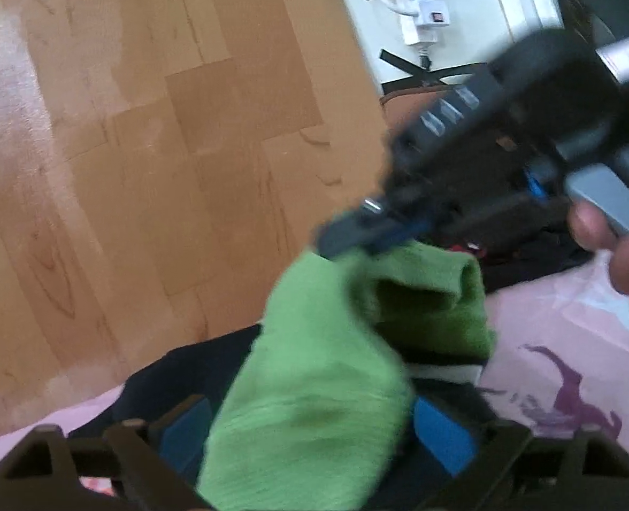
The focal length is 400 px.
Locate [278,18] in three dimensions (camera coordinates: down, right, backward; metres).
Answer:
(-0.319, -0.048, -0.464)

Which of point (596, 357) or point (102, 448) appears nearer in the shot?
point (102, 448)

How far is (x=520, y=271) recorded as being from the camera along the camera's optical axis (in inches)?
14.98

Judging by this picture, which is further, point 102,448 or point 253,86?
point 253,86

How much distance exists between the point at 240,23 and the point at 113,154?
0.753 feet

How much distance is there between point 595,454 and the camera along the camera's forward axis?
6.8cm

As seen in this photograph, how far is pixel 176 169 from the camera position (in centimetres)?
45.4

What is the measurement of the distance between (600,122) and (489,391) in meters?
0.207

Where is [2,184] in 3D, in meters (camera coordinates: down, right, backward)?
(-0.101, -0.380, -0.372)

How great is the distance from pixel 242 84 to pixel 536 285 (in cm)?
41.0

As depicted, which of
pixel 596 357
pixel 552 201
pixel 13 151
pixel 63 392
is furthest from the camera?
pixel 63 392

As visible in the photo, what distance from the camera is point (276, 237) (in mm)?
509

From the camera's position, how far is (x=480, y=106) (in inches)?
4.69

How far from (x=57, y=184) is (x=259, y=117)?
0.263 meters

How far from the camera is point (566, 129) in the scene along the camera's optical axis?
0.372 feet

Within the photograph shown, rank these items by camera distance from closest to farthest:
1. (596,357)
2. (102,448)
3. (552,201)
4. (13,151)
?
(102,448)
(552,201)
(596,357)
(13,151)

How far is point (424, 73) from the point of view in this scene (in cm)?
55.9

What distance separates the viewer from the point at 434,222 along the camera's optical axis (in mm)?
168

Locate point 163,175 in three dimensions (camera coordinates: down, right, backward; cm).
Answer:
(-10.0, -18.1, -44.9)

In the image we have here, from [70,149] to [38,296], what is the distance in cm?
18.5

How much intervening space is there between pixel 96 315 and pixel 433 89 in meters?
0.572

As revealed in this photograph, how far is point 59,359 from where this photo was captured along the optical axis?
16.79 inches

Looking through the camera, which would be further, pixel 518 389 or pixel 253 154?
pixel 253 154
